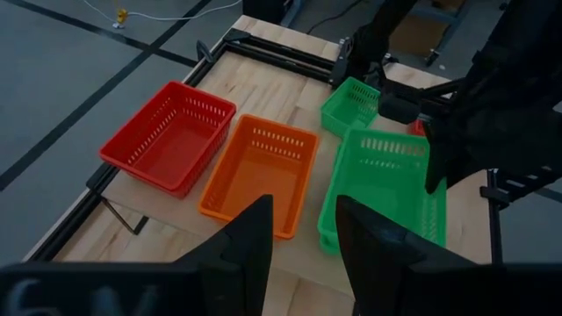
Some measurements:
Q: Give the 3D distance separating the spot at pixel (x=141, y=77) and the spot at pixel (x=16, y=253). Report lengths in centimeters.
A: 120.5 cm.
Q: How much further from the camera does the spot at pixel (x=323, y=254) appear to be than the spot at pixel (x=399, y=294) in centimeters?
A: 30.3 cm.
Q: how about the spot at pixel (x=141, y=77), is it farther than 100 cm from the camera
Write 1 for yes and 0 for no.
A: 1
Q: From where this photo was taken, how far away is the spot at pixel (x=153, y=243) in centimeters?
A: 48.7 cm.
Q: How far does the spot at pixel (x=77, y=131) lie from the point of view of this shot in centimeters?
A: 162.6 cm.
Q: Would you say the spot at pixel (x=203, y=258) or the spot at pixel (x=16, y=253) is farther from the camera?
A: The spot at pixel (x=16, y=253).
